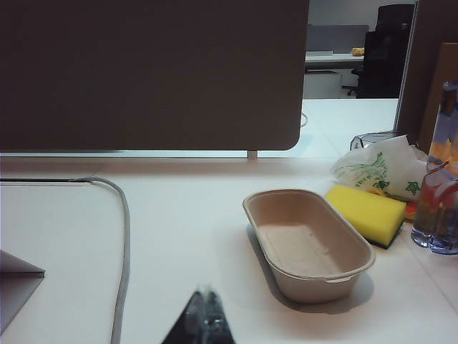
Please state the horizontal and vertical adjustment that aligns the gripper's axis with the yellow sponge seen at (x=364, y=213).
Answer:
6.9 inches to the right, 7.4 inches down
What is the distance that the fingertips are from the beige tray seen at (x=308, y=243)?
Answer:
13.6 inches
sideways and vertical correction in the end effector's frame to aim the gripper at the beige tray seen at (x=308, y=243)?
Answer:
4.0 inches to the right, 8.5 inches down
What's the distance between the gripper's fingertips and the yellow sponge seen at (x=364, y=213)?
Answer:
14.8 inches
